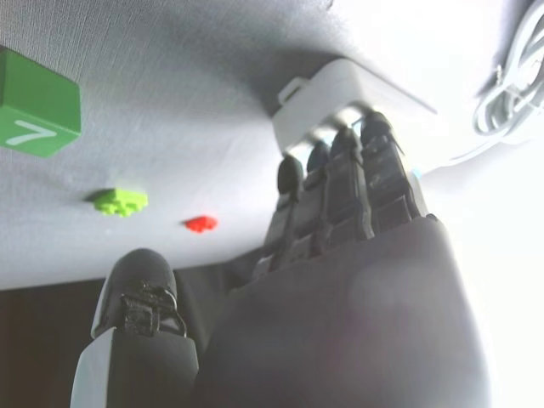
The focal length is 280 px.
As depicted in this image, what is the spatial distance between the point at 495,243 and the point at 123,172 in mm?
572

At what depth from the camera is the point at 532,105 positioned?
19.5 centimetres

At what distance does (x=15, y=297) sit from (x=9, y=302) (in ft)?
0.034

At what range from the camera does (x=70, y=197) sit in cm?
22.6

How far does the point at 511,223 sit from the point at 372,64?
1.462 feet

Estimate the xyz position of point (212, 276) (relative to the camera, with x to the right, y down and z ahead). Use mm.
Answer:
(-203, 176, 747)

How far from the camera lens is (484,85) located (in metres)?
0.220

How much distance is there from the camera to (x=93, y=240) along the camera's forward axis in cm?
34.3

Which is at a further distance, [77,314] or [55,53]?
[77,314]

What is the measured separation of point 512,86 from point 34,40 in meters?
0.289

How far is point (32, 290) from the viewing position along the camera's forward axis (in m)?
0.503

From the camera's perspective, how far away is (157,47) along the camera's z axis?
0.394 feet

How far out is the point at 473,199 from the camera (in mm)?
487

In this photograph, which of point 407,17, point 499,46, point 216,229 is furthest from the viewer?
point 216,229

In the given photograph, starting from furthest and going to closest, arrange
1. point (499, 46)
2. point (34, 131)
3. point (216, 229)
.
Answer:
1. point (216, 229)
2. point (499, 46)
3. point (34, 131)

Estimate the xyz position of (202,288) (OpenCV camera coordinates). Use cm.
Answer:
(-22.1, 20.0, 71.7)

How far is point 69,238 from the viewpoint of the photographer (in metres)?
0.314

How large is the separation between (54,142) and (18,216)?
0.178 m

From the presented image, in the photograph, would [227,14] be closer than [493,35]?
Yes

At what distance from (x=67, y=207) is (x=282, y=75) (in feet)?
0.733

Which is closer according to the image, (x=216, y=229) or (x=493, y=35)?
(x=493, y=35)

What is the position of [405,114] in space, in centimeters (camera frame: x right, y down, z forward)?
(8.0, -6.6, 18.7)

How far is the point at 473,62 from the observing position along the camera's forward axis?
0.187m
